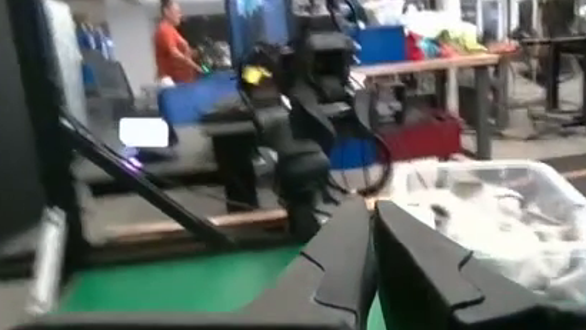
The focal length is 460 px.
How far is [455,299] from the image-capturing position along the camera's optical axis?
6.0 cm

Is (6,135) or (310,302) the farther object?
(6,135)

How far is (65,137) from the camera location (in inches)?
27.59

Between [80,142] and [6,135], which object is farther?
[6,135]

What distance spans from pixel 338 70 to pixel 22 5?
0.44 meters

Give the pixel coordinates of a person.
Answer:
(167, 42)

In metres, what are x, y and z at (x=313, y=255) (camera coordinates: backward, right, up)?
(-0.075, 0.003, -0.014)

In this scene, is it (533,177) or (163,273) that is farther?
(163,273)

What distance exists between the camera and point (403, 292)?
0.254 feet

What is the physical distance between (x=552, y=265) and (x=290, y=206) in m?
0.45

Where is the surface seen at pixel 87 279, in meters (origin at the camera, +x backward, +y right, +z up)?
(-0.800, -0.337, -0.187)

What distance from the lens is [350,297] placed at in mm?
62

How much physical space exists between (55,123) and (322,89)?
405 mm

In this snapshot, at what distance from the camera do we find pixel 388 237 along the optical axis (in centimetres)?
8.5

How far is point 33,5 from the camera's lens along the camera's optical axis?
63.6 centimetres

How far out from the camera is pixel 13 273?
2.725 feet

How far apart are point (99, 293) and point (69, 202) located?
0.490ft

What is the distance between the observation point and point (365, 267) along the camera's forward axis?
73mm
